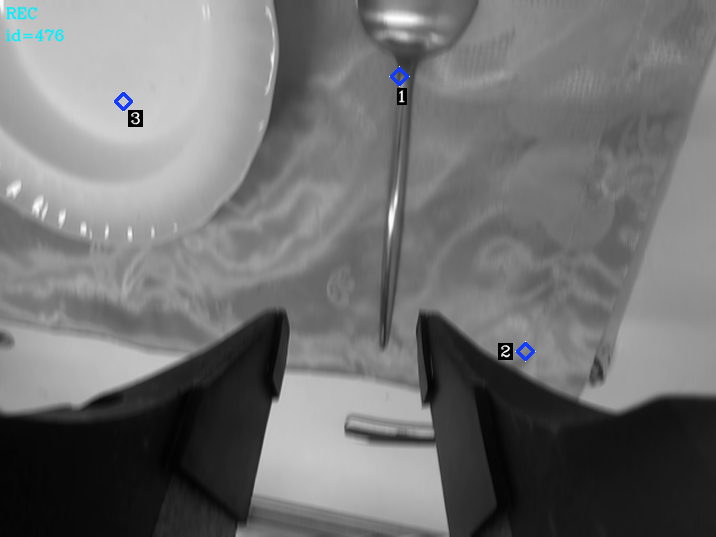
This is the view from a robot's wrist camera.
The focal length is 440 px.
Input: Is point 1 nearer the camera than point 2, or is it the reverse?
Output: Point 1
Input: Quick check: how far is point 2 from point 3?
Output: 254 mm
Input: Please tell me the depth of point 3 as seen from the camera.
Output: 224 mm
